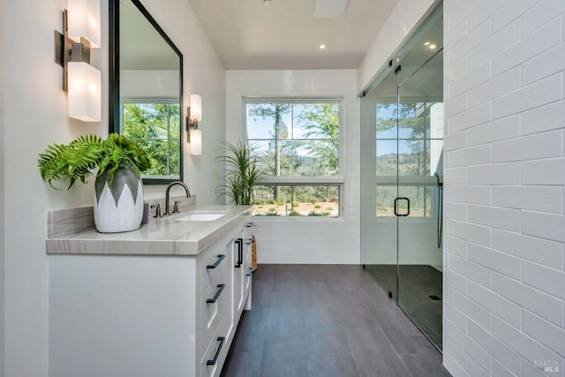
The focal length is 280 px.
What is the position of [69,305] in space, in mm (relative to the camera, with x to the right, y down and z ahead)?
(-834, 459, 1086)

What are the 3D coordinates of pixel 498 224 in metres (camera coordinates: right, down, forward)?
(1.00, 0.17, 1.28)

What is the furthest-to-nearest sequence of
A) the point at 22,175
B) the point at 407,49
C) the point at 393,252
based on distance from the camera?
the point at 393,252
the point at 407,49
the point at 22,175

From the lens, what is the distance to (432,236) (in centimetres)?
208

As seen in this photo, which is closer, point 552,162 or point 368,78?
point 552,162

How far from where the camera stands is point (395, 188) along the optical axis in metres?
2.73

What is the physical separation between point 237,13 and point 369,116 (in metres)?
1.92

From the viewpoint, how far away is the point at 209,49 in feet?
10.3

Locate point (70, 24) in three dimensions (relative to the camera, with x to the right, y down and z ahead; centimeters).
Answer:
(-90, -70, 118)

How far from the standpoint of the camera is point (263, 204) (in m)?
4.00

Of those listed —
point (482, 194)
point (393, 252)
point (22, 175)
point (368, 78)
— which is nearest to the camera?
point (22, 175)

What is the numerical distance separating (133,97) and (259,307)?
77.1 inches

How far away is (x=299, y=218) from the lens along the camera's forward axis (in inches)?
156

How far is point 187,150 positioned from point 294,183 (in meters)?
1.79

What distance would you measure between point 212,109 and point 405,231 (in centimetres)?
250

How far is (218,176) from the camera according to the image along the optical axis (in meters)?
3.62

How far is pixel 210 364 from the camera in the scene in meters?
1.25

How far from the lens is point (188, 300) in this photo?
42.5 inches

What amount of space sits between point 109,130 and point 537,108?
1956mm

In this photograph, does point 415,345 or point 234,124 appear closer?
point 415,345

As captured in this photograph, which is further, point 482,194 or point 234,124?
point 234,124

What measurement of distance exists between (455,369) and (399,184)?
4.94 feet

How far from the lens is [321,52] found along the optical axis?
341 cm
